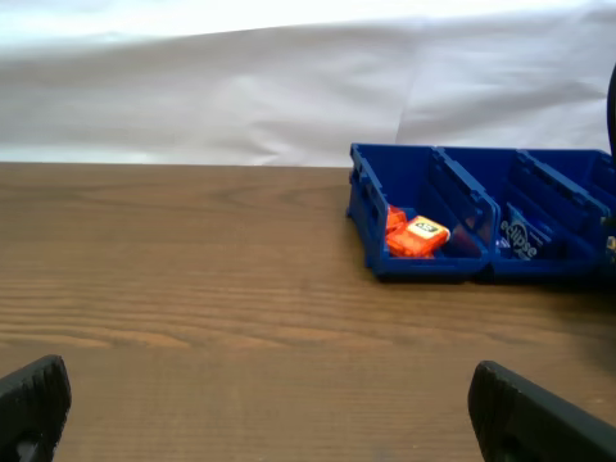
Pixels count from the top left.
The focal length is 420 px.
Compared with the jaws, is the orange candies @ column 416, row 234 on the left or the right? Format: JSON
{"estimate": "right"}
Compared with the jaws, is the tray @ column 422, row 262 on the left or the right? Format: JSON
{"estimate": "right"}
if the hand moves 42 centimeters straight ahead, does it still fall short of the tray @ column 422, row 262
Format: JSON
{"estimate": false}
